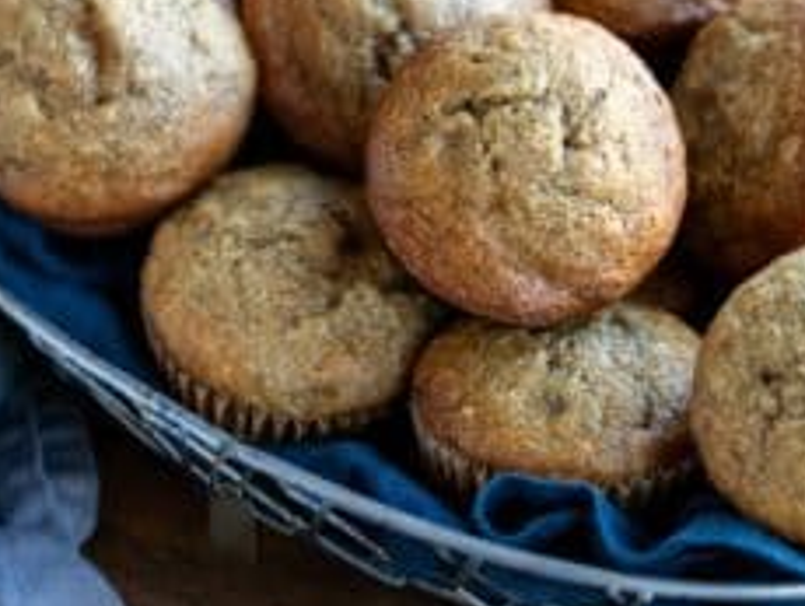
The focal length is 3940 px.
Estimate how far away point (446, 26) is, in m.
0.948
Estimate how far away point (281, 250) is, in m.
0.934
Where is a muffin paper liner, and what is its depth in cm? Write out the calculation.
Pixel: (250, 411)
Opposite edges: (159, 366), (386, 415)
Apparent size = √((386 - 159)² + (415 - 366)²) = 232 px
True size ≈ 5.5 cm
Depth = focal length × true size / apparent size = 3940 × 5.5 / 232 = 93.4 cm
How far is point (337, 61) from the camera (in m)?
0.947
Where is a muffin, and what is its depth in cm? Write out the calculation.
Pixel: (526, 169)
Opposite edges: (372, 124), (680, 211)
Apparent size = √((680 - 372)² + (211 - 124)²) = 320 px
True size ≈ 7.3 cm
Depth = focal length × true size / apparent size = 3940 × 7.3 / 320 = 89.9 cm
